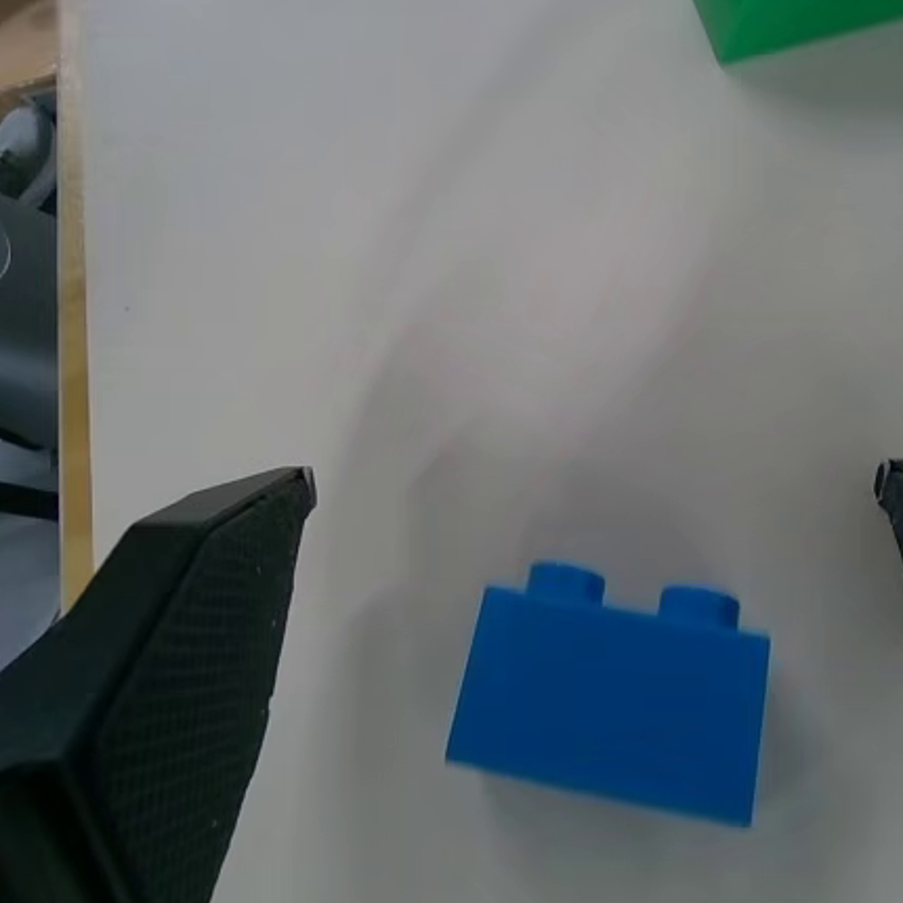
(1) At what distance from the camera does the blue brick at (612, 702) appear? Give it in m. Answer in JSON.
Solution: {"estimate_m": 0.088}
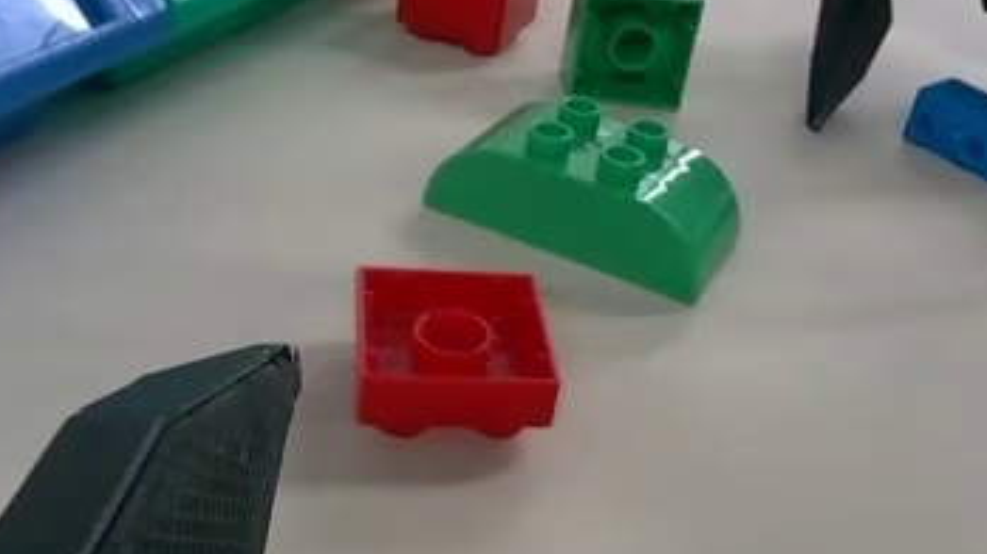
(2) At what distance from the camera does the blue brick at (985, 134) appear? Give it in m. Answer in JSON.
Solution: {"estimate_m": 0.305}
